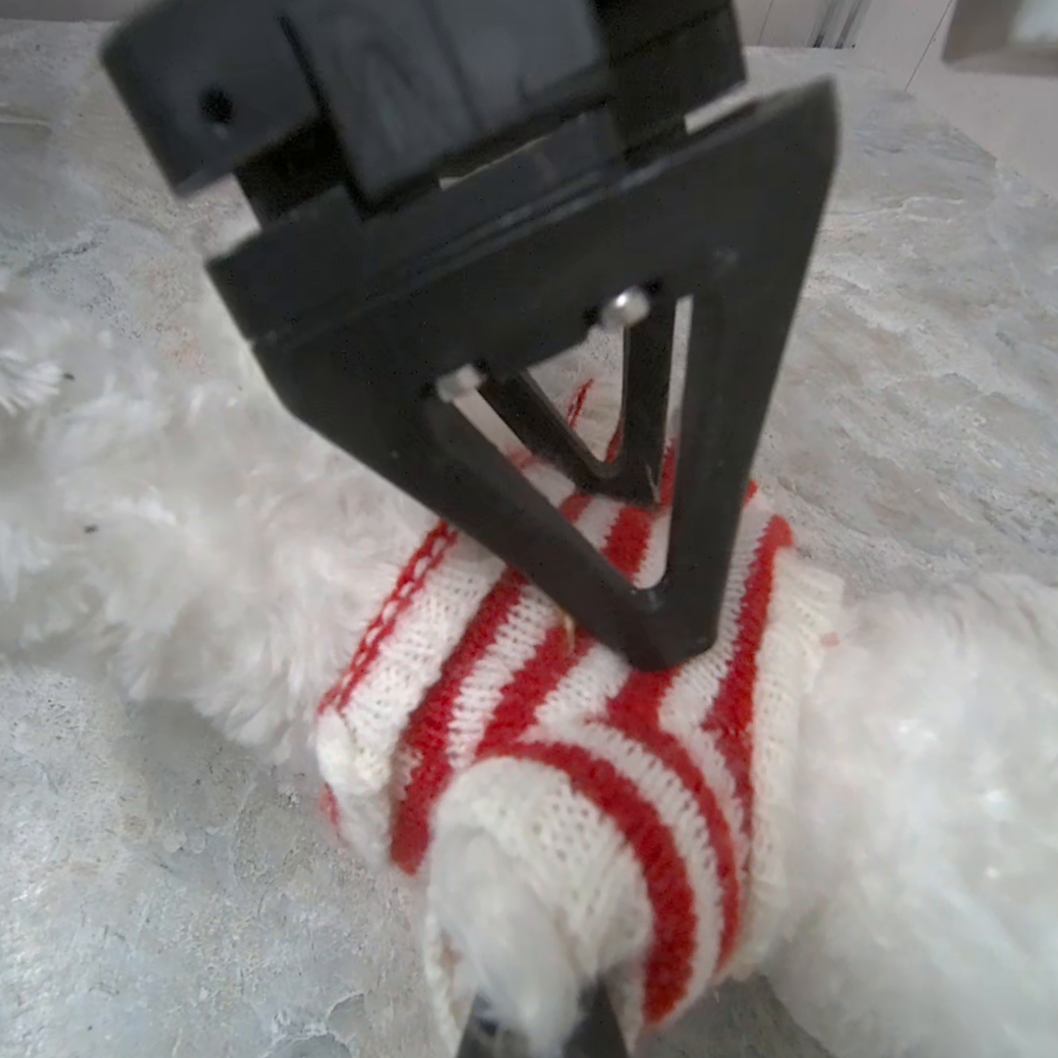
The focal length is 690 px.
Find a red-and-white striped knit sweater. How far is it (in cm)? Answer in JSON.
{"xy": [488, 722], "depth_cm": 11.8}
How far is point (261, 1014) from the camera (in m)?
0.16
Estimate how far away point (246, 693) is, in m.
0.14
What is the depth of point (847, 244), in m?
0.42
